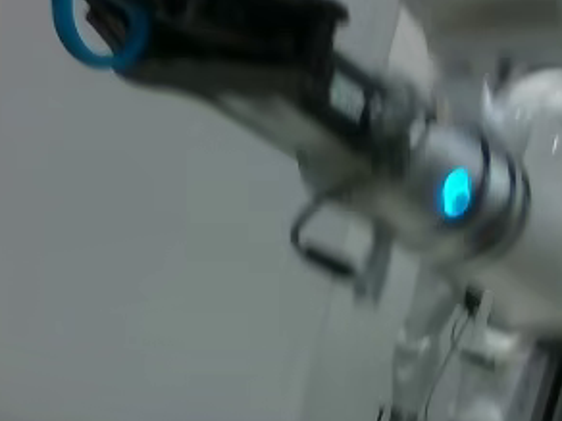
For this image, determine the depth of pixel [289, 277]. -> About 814 mm.
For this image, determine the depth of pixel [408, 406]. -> About 2386 mm.
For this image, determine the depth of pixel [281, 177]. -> About 809 mm.
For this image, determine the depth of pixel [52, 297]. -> About 820 mm.
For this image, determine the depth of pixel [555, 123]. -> About 1877 mm.
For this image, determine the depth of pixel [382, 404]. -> About 2615 mm.
